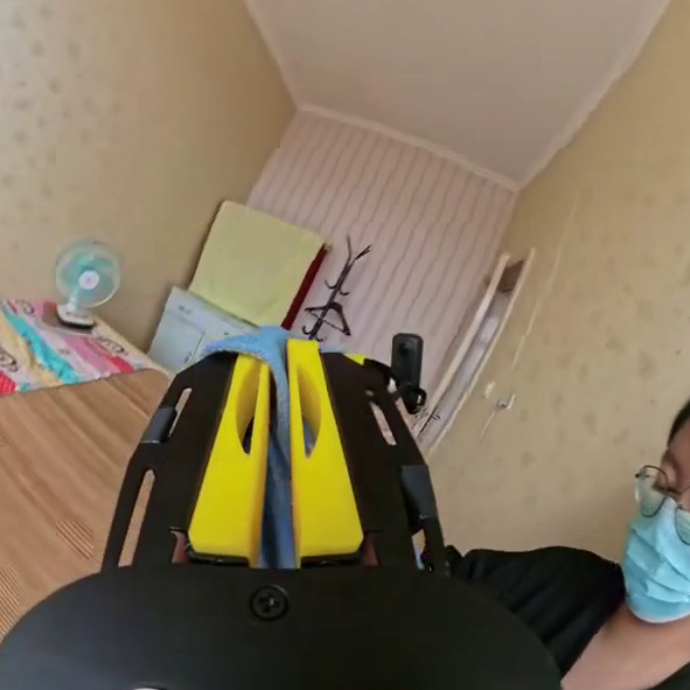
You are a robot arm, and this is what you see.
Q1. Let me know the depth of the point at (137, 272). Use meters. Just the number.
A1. 2.315

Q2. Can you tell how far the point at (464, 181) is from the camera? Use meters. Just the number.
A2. 3.253

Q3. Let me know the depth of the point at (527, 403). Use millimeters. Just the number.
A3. 1526

